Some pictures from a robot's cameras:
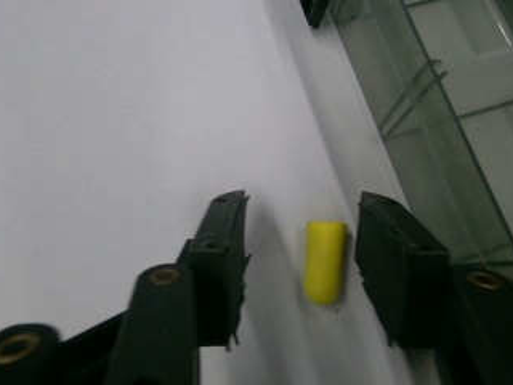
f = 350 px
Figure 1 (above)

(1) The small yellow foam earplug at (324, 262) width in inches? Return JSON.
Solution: {"result_in": 0.5}
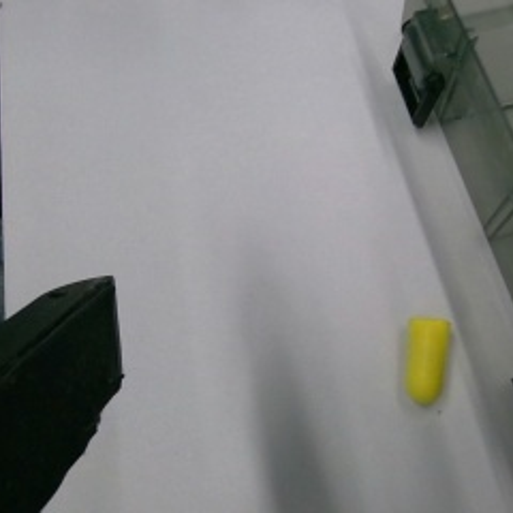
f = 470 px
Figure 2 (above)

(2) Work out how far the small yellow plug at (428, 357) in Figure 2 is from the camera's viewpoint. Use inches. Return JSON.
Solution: {"result_in": 5.4}
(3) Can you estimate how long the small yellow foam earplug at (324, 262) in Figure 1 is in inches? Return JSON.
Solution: {"result_in": 1.0}
